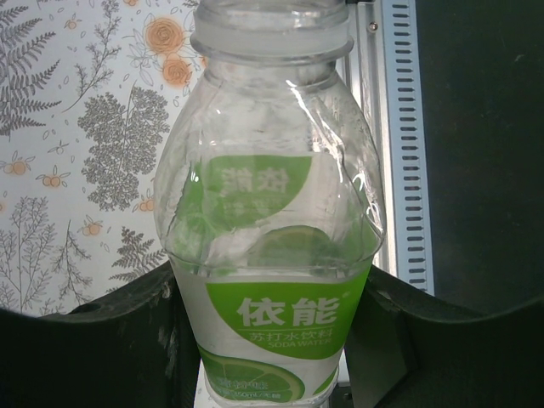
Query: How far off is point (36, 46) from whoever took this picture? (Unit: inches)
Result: 13.2 inches or so.
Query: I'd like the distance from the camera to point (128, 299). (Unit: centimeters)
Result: Estimated at 8.3 centimeters.
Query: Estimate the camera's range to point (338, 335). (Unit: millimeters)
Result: Estimated at 96 millimeters.
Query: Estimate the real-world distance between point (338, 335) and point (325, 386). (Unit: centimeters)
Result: That's roughly 3.4 centimeters.
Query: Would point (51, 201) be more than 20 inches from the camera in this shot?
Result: Nope.
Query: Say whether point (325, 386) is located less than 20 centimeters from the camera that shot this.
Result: Yep.
